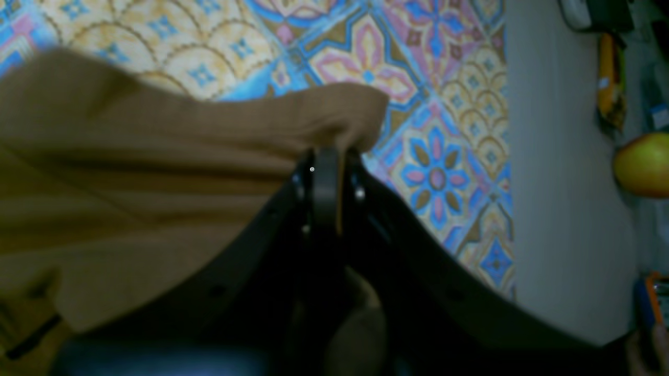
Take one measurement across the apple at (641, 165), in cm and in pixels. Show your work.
True size ~ 6.3 cm
Edges: (641, 137), (641, 196)
Apparent size = 196 - 137 = 59 px
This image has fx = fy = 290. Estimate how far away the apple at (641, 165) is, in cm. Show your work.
Distance = focal length * true size / apparent size = 290 * 6.3 / 59 = 31.0 cm
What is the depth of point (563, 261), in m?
0.28
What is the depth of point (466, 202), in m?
0.23
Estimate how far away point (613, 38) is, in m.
0.33
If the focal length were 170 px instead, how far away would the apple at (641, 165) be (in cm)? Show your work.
Distance = focal length * true size / apparent size = 170 * 6.3 / 59 = 18.2 cm
